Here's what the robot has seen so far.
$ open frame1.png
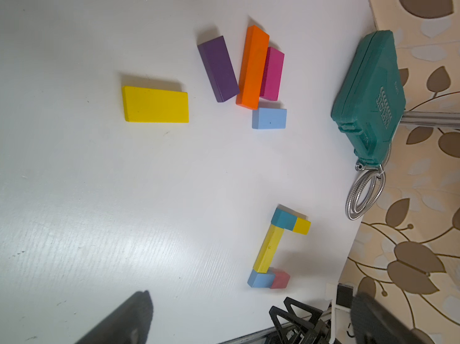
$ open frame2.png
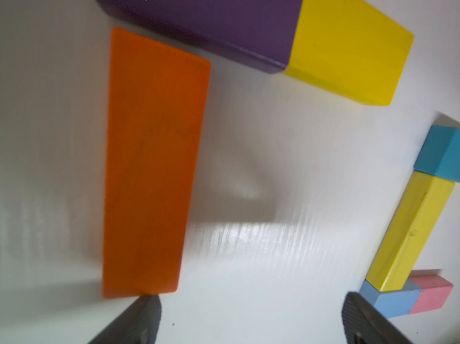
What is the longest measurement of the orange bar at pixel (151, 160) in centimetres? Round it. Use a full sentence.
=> A ruler laid along the orange bar at pixel (151, 160) would read about 9cm.
